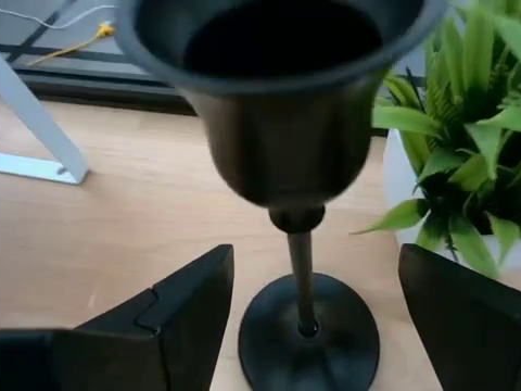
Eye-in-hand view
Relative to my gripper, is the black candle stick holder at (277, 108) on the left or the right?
left
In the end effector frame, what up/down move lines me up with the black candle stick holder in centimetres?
up 5.1
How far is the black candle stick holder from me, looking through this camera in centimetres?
3.8
